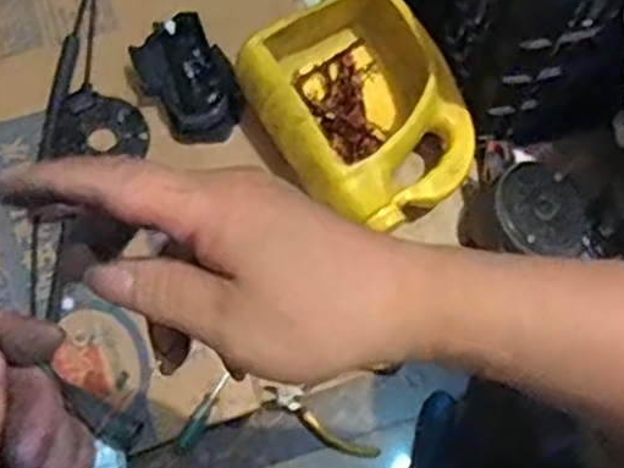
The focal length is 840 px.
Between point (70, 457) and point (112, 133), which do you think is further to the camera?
point (112, 133)

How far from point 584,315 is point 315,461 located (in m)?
0.510

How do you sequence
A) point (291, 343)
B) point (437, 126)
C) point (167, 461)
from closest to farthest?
point (291, 343) < point (167, 461) < point (437, 126)

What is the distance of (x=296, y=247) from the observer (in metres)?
0.282

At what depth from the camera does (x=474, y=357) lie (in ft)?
0.933

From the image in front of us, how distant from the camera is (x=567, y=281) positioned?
288mm

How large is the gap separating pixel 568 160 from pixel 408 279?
2.215 feet

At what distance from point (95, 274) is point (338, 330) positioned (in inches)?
3.65

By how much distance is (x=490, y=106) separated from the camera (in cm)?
82.0

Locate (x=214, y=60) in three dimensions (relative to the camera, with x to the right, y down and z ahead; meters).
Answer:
(-0.096, -0.171, 0.832)

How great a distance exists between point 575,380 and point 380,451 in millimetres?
489

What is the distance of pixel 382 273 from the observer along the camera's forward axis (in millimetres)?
285

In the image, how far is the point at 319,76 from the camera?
886 mm

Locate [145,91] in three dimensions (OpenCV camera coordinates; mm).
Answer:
(-171, -147, 872)

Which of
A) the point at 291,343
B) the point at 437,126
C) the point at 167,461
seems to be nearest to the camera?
the point at 291,343

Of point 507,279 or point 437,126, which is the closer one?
point 507,279

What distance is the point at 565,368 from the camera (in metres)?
0.286

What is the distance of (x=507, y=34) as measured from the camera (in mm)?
733

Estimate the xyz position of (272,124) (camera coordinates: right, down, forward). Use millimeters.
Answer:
(-36, -103, 786)

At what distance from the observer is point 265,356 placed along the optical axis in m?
0.279

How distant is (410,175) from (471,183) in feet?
0.215

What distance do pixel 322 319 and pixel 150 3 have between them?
0.741 metres

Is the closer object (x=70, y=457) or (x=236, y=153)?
(x=70, y=457)
